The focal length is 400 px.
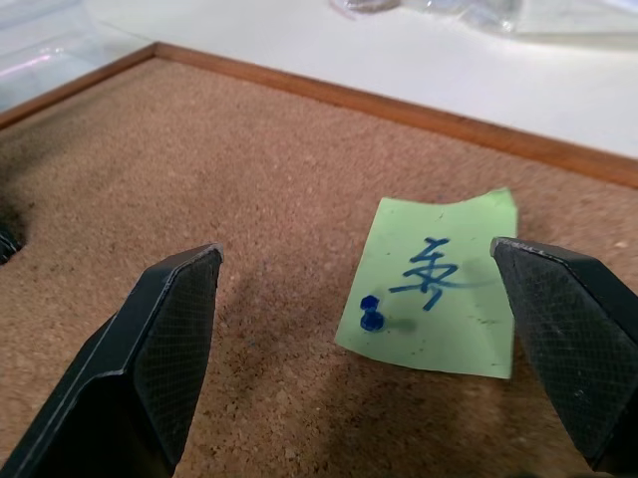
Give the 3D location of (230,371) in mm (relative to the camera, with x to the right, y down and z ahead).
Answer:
(-25, 40, 117)

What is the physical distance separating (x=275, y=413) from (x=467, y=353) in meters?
0.058

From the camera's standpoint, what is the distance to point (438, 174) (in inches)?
6.80

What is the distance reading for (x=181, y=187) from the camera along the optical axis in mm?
183

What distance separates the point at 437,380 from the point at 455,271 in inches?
1.61

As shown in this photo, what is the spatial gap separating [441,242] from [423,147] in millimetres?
62

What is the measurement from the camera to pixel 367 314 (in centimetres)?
12.5

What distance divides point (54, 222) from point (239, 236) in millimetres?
89

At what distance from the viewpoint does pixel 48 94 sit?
26.5 cm

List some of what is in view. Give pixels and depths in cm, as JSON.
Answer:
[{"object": "green note", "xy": [440, 290], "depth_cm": 13.0}]

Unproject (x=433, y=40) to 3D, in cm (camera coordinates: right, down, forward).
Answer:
(9.3, -15.5, 30.4)

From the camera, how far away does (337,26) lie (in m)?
0.344

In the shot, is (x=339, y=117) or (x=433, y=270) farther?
(x=339, y=117)

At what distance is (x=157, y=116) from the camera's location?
23.4 centimetres

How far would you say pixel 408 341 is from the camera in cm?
11.9

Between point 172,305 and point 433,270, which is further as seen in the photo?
point 433,270

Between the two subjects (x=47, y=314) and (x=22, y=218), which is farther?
(x=22, y=218)

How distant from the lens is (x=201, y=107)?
236mm
